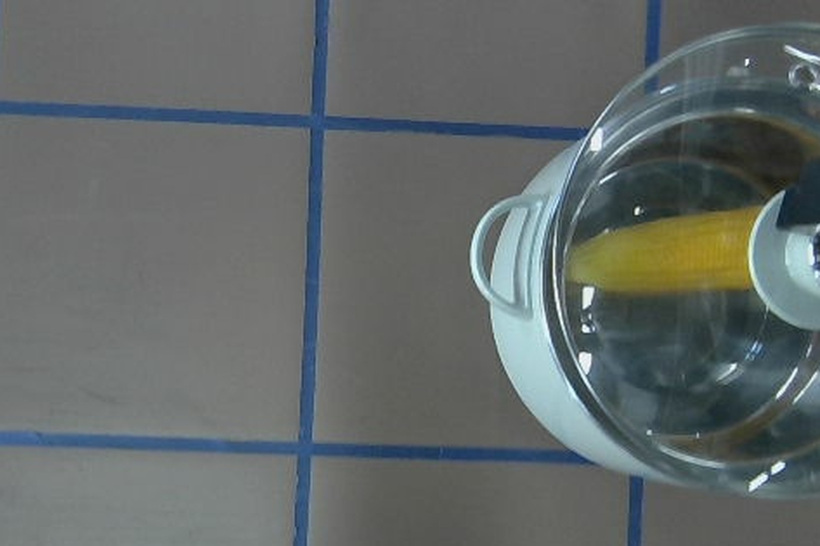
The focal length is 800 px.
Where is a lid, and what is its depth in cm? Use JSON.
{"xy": [737, 385], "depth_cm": 53.2}
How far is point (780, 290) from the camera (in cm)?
38.4
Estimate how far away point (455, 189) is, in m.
0.584
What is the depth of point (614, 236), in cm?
50.9
